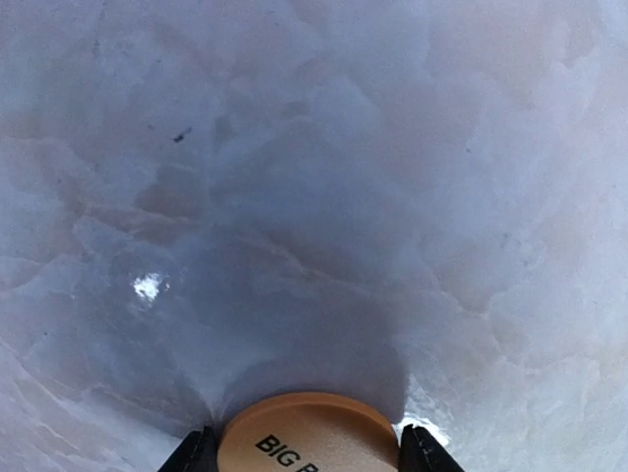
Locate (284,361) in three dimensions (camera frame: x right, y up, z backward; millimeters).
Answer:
(-7, -29, -91)

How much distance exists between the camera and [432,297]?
0.090 meters

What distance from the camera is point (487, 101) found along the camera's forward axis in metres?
0.078

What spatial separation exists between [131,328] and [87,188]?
0.111ft

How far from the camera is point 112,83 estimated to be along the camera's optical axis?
7.1 cm

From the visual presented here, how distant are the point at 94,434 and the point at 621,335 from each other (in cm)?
16.7

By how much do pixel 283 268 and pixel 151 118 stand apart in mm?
42

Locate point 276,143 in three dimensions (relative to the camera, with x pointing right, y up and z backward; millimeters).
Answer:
(-7, 18, -77)

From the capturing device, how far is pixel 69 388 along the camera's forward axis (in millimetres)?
89

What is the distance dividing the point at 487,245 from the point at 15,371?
0.424ft

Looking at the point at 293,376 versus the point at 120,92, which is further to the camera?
the point at 293,376

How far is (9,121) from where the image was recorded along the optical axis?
0.228 feet

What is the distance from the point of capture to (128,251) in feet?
0.264

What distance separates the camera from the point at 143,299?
0.084 m

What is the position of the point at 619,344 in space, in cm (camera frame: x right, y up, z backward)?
(10.2, -3.5, -10.2)

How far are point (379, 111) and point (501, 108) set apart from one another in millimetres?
29

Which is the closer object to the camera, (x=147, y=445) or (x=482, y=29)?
(x=482, y=29)

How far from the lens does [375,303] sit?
0.291ft

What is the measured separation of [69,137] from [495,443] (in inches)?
5.68

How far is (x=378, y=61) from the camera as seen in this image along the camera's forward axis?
0.245 ft
